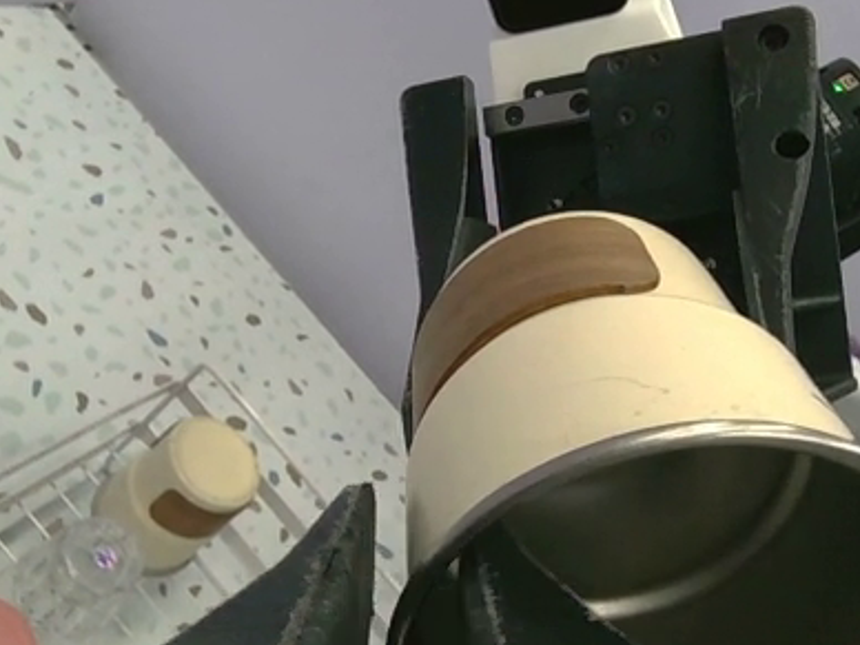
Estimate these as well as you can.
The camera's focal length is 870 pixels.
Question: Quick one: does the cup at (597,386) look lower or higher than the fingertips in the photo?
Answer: higher

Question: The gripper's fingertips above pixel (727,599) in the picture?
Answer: yes

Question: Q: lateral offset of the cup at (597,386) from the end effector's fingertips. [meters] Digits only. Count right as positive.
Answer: 0.025

